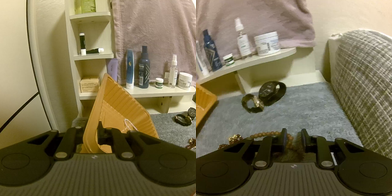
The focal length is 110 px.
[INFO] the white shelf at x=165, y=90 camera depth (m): 0.362
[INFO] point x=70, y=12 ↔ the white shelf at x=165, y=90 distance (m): 0.423
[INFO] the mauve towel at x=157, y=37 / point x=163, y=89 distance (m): 0.197
